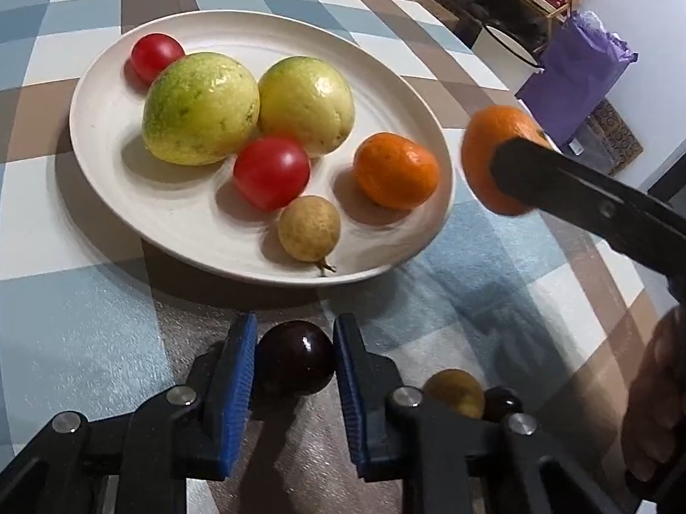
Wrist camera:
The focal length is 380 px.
Query: Measured horizontally, which is nearer the right border of the photo: the small yellowish fruit at [309, 229] or the olive-brown fruit at [455, 392]?
Result: The olive-brown fruit.
Query: Ranking the objects by how close they appear to the image's bottom edge, closest first, does the mandarin at [396, 171] rank above the dark purple plum?
Result: No.
Query: Is the claim 'the mandarin at [396, 171] is nearer the camera than the dark purple plum' false?
Result: Yes.
Query: Raising the minimum range of a depth filter until one of the mandarin at [396, 171] or the dark purple plum is dropped, which goes first?
Result: The dark purple plum.
Query: From the camera's view, which way should the olive-brown fruit at [455, 392] be slid if it is meant to get closer to the dark purple plum sideways: right or left?
Result: Left.
Query: If you cut the photo in half but wanted to keep the part of the cream plate at [107, 146], which half would you keep, right or left?
Result: Left.
